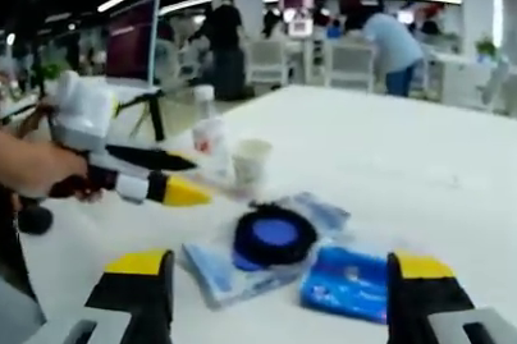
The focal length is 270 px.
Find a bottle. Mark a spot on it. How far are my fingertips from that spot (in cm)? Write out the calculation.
Where the fingertips would meet: at (298, 245), depth: about 12.8 cm
Bottle: at (207, 131), depth: about 46.3 cm
Forward = object depth - fingertip depth = 46.3 - 12.8 = 33.5 cm
Right of the fingertips: about -13.0 cm
Down from the fingertips: about -6.2 cm
Straight-line distance = sqrt(forward^2 + right^2 + down^2) = sqrt(33.5^2 + (-13.0)^2 + (-6.2)^2) = 36.5 cm
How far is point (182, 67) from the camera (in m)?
3.951
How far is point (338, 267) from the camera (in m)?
0.271
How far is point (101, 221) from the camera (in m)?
0.381
